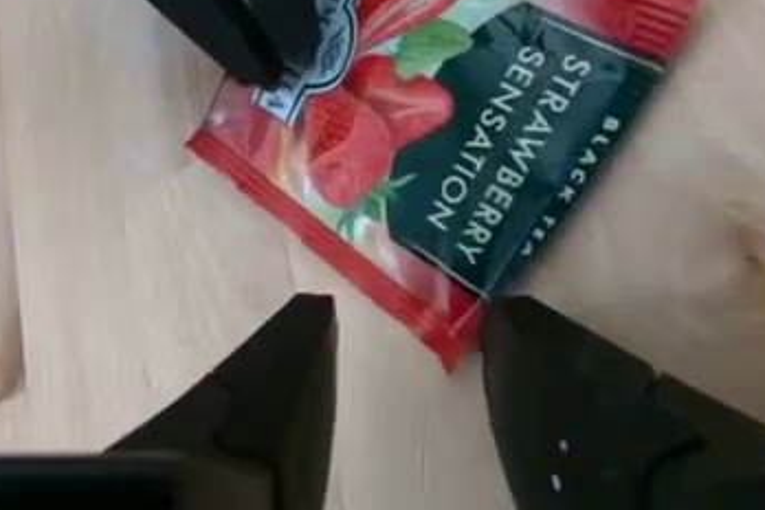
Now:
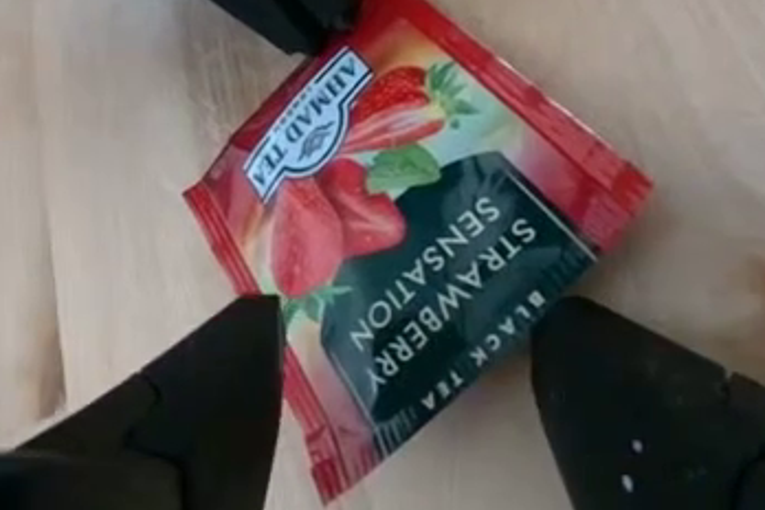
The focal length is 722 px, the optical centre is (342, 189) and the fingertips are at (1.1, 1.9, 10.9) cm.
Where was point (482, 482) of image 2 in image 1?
[450, 448]
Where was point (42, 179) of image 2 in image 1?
[5, 154]
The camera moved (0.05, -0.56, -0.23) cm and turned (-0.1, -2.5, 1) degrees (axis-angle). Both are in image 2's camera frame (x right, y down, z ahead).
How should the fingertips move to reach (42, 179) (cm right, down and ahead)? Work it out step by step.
In image 1: (5, 154)
Lens distortion: small
With the camera's turn undone = (5, 154) rotated by (0.1, 2.5, -1) degrees = (42, 159)
Shift in y = 159 - 179 = -20 px
Pixels from centre = 159 - 189 = -30 px
Depth = (focal length * move down - pixels from centre * move ahead) / shift = (722 * (-0.56) - (-30) * (-0.23)) / (-20) = (-404.32 - 6.9) / (-20) = -411.22 / (-20) = 20.6 cm
Right of the camera = (x - centre x) * depth / focal length = (42 - 342) * 20.6 / 722 = -8.6 cm
Down from the camera = (y - centre y) * depth / focal length = (179 - 189) * 20.6 / 722 = -0.3 cm
From the fingertips = (right, down, depth) - fingertips = (-8.6, -0.3, 20.6) - (1.1, 1.9, 10.9) = (-9.7, -2.2, 9.7) cm
Is that point where the fingertips would close? no
